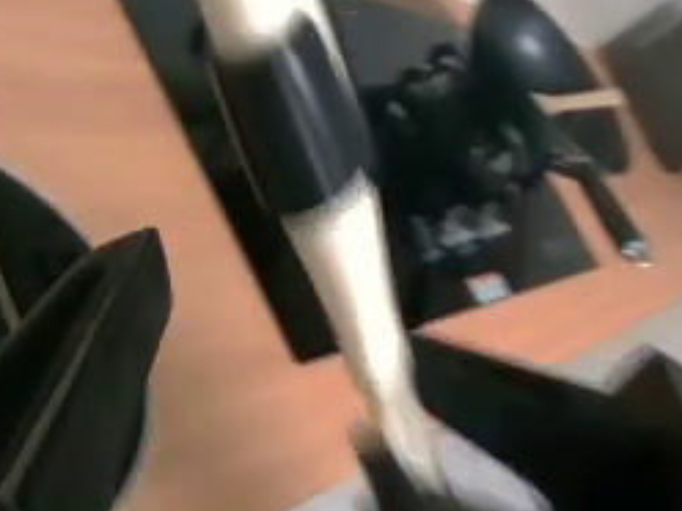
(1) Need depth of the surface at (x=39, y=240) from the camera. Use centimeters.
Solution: 30.2
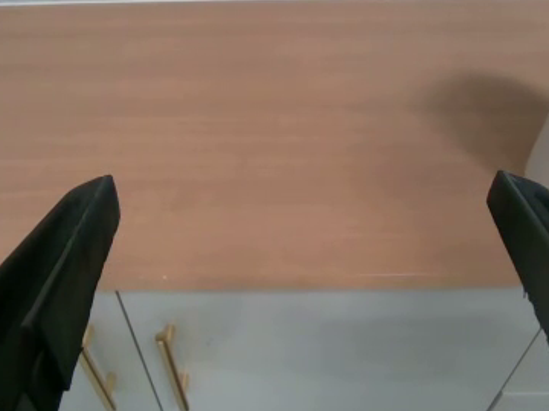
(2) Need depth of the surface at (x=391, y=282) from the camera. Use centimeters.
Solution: 40.6
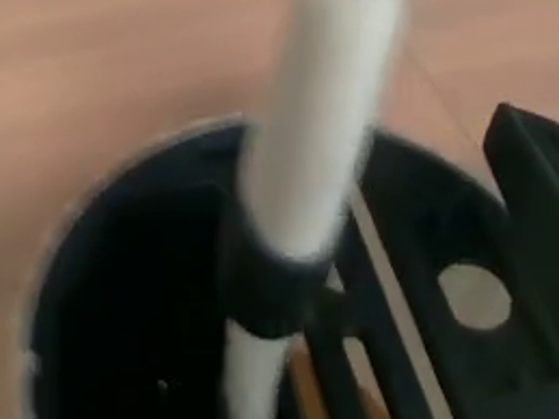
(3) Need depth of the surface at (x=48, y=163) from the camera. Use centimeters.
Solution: 47.5
